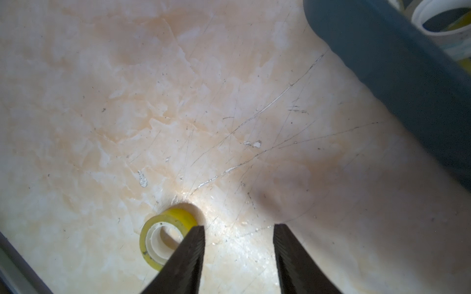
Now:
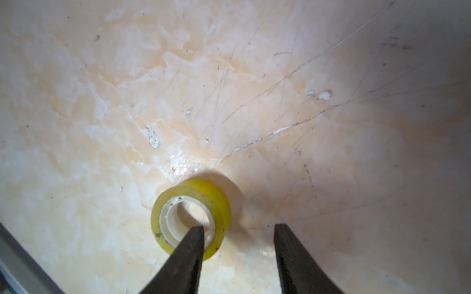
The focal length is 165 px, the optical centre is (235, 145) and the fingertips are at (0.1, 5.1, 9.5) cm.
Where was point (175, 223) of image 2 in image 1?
[158, 243]
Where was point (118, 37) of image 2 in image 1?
[118, 109]
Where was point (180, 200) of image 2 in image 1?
[161, 225]
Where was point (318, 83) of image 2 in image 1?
[252, 136]
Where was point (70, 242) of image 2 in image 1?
[77, 267]
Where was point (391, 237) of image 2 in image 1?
[311, 243]
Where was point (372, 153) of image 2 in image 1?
[291, 182]
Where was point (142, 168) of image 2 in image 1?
[135, 203]
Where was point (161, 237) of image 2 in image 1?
[146, 254]
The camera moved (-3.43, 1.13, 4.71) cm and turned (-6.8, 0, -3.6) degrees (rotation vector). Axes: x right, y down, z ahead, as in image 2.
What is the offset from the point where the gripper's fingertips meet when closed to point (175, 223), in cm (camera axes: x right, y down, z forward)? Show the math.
Same point in image 1: (158, 243)
Lens distortion: small
Without the rotation = (158, 243) rotated by (6.8, 0, 3.6) degrees = (157, 214)
Shift in x = 157 - 175 = -18 px
Pixels from centre = 157 - 235 = -78 px
Depth = (focal length × move right - pixels from centre × move ahead) / shift = (165 × (-3.43) - (-78) × 4.71) / (-18) = (-565.95 - (-367.38)) / (-18) = -198.57 / (-18) = 11.0 cm
Right of the camera ≈ -4.0 cm
Down from the camera ≈ 4.9 cm
Offset = (right, down, depth) - fingertips = (-4.0, 4.9, 11.0) - (0.1, 5.1, 9.5) = (-4.1, -0.2, 1.5) cm
Between the fingers? maybe
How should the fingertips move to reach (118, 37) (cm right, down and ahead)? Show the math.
Same point in image 1: (118, 109)
Lens distortion: small
Without the rotation = (118, 109) rotated by (6.8, 0, 3.6) degrees = (117, 80)
Shift in y = 80 - 37 = 43 px
Pixels from centre = 80 - 145 = -65 px
Depth = (focal length × move down - pixels from centre × move ahead) / shift = (165 × 1.13 - (-65) × 4.71) / 43 = (186.45 - (-306.15)) / 43 = 492.6 / 43 = 11.5 cm
Right of the camera ≈ -8.2 cm
Down from the camera ≈ -7.1 cm
Offset = (right, down, depth) - fingertips = (-8.2, -7.1, 11.5) - (0.1, 5.1, 9.5) = (-8.3, -12.2, 2.0) cm
Between the fingers? no
